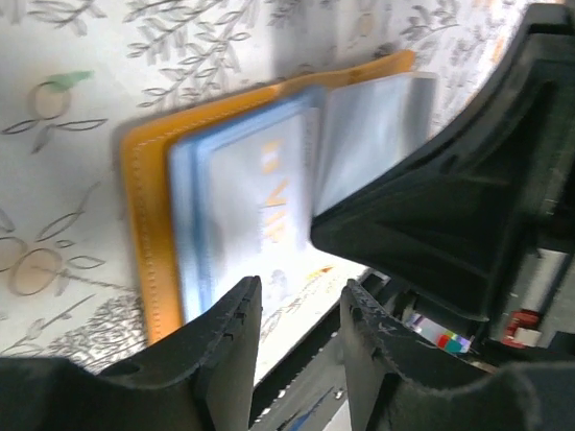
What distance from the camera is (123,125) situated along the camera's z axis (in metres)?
0.116

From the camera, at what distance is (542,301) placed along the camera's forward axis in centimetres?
14.2

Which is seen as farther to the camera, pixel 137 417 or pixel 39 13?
pixel 39 13

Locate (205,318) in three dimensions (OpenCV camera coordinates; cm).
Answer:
(-1.9, 2.4, 10.5)

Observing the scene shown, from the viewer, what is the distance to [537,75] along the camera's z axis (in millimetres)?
110

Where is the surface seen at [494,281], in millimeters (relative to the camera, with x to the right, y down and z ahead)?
(73, 23, 154)

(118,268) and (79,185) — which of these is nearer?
(79,185)

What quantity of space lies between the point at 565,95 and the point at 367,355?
0.082 meters

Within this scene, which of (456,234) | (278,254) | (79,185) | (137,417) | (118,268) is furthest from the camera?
(278,254)

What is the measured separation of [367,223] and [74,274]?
10.7 cm

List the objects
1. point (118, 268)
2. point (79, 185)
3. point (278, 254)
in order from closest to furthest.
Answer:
point (79, 185) → point (118, 268) → point (278, 254)

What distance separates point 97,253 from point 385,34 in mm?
154

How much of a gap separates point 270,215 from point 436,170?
0.063m

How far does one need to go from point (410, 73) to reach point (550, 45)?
11.9cm

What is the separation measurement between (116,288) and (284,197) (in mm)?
70

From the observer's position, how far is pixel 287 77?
0.527 ft

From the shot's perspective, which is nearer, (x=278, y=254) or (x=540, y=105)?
(x=540, y=105)

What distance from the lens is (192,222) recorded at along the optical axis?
143 mm

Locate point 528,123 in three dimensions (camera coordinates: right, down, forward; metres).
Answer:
(0.067, -0.026, 0.123)

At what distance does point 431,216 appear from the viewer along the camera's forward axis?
0.534 ft

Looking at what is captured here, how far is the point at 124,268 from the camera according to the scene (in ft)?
0.442

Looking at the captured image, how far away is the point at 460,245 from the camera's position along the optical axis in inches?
6.45

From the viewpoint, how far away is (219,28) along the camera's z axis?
0.420ft
